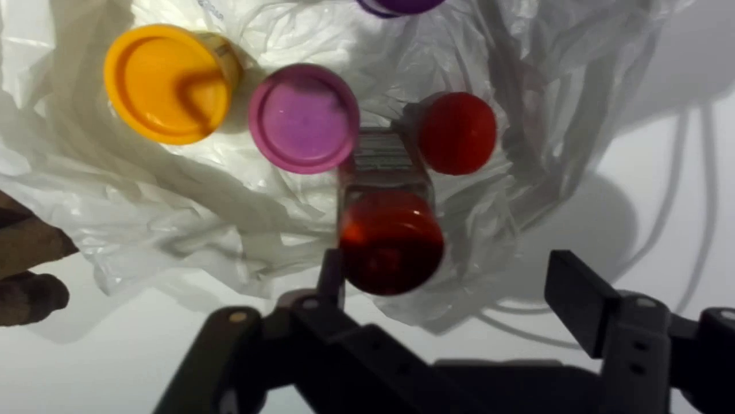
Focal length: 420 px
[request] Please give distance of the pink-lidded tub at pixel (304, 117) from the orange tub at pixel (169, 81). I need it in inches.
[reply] Roughly 2.3in.
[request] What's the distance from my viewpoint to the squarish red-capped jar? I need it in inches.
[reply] Roughly 6.2in.
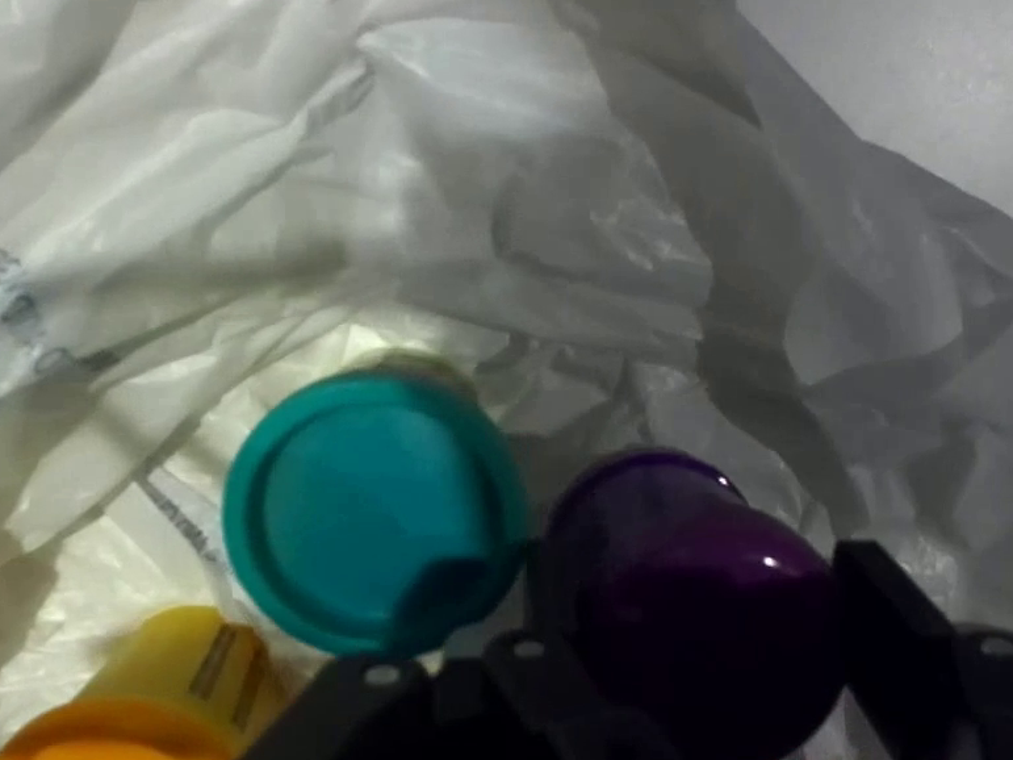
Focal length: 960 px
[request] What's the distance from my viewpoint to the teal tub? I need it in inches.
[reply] Roughly 6.3in.
